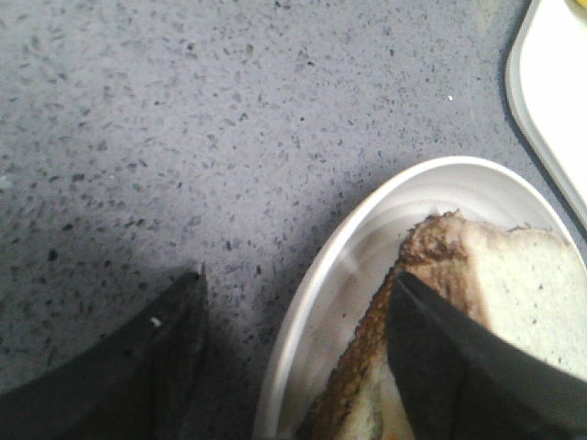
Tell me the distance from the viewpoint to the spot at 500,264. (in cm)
14.5
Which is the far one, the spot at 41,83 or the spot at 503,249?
spot at 503,249
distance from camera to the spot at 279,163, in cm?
14.8
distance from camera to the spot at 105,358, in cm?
7.6
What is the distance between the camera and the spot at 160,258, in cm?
12.3
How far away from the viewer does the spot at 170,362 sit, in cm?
8.8
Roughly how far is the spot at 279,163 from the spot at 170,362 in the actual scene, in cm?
7.6
